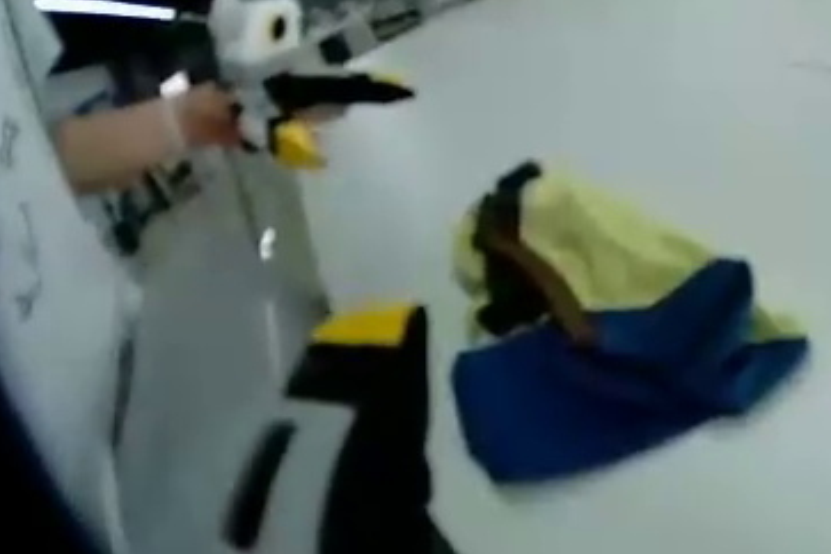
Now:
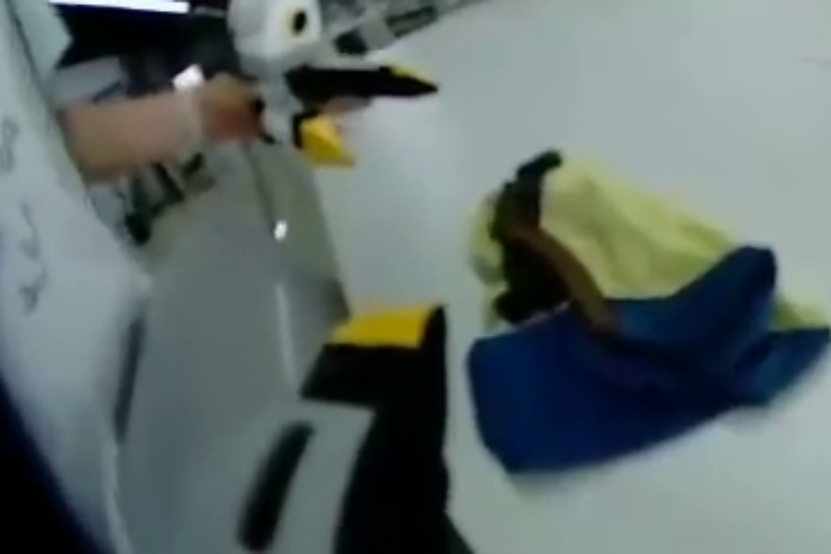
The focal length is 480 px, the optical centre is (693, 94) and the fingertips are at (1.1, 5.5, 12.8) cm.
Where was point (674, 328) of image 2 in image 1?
[653, 340]
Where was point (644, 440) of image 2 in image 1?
[626, 450]
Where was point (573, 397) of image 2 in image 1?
[555, 408]
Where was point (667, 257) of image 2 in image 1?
[645, 268]
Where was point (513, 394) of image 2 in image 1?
[498, 406]
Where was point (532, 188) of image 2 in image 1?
[512, 200]
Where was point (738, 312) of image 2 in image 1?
[715, 323]
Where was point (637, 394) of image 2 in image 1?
[618, 406]
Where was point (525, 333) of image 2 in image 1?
[508, 345]
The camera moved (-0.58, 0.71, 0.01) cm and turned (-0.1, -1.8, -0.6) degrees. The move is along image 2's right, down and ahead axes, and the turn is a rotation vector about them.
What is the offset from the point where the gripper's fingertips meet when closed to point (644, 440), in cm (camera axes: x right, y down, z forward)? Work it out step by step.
Same point in image 1: (626, 450)
Lens distortion: too large to triangulate
Depth ~ 20.0 cm
Right of the camera ~ -2.5 cm
Down from the camera ~ 17.9 cm
Offset = (right, down, depth) - fingertips = (-2.5, 17.9, 20.0) - (1.1, 5.5, 12.8) = (-3.6, 12.4, 7.2) cm
If I closed now, would that point be between the fingertips? no
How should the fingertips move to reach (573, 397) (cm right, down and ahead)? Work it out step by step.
Same point in image 1: (555, 408)
Lens distortion: too large to triangulate
Depth ~ 22.0 cm
Right of the camera ~ -6.6 cm
Down from the camera ~ 16.6 cm
Offset = (right, down, depth) - fingertips = (-6.6, 16.6, 22.0) - (1.1, 5.5, 12.8) = (-7.7, 11.1, 9.2) cm
If I closed now, would that point be between the fingertips? no
